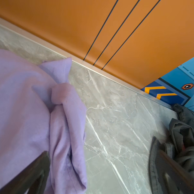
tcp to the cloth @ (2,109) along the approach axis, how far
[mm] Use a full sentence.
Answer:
In the pointing direction, the distance still to close between the jaws and the cloth @ (2,109) is 85 mm.
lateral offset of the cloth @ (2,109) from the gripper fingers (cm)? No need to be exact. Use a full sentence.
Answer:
Lining my fingers up with the cloth @ (2,109) takes a sideways move of 16 cm to the left.
